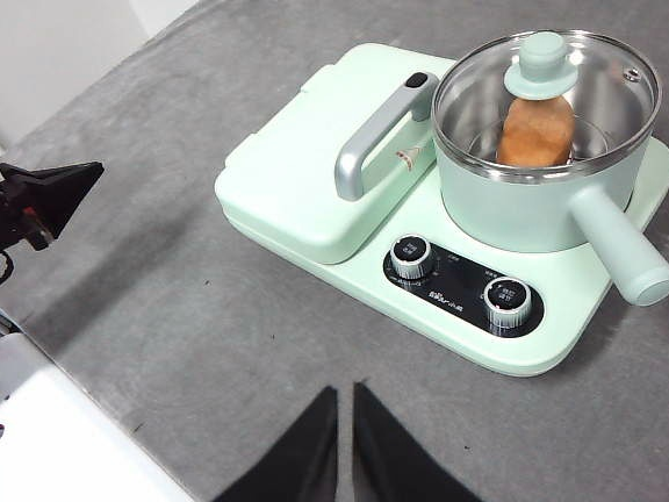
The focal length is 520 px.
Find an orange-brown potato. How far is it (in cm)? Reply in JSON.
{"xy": [538, 127], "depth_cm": 37.8}
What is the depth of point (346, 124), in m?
0.50
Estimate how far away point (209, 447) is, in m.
0.45
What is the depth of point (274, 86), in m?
0.73
